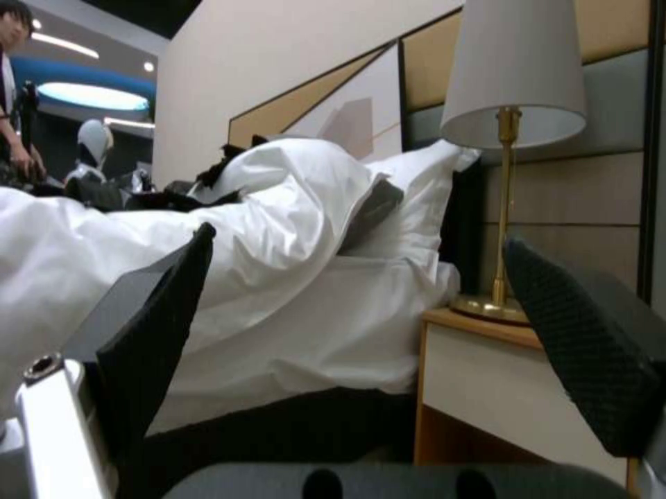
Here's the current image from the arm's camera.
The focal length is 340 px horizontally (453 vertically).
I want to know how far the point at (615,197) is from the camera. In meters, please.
It's roughly 0.751 m from the lens.
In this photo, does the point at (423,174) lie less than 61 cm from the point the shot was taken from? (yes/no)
No
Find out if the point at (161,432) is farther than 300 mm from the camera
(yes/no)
Yes
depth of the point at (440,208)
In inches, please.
37.2 in or so.
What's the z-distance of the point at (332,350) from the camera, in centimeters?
Close to 60.8 cm.
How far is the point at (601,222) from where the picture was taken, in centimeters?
Its depth is about 76.8 cm.
